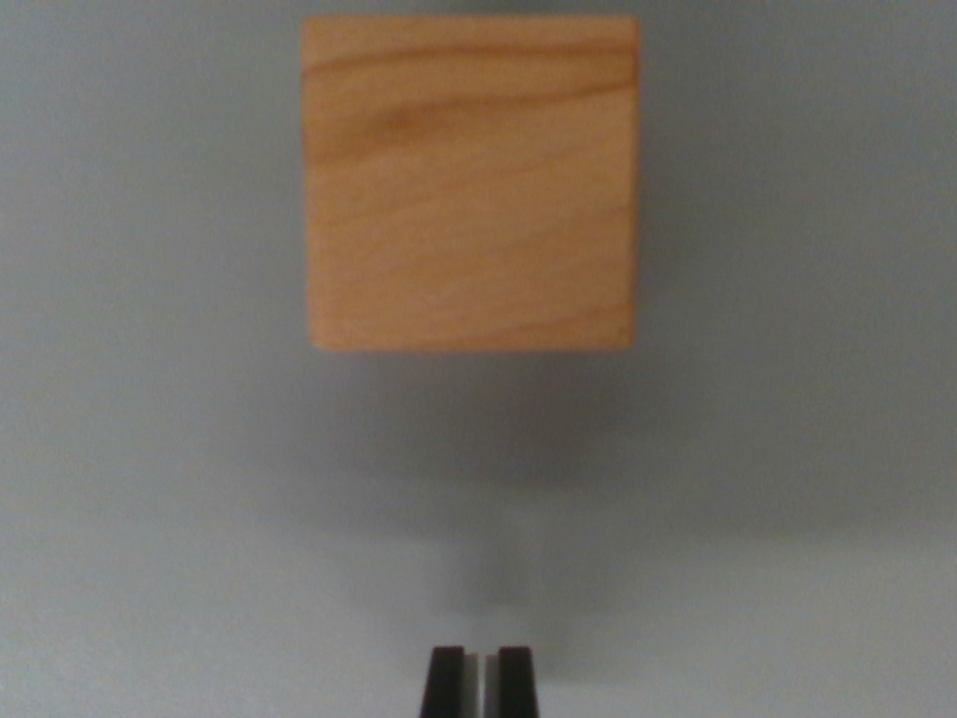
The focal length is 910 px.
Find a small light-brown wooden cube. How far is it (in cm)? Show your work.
Position in the image: (470, 142)
Opposite edges: (305, 183), (636, 183)
Apparent size = 636 − 305 = 331 px
Actual size ≈ 4.3 cm
Distance from the camera = focal length × actual size / apparent size = 910 × 4.3 / 331 = 11.8 cm
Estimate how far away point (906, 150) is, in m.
0.17
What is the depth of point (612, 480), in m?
0.17
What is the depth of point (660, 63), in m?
0.16
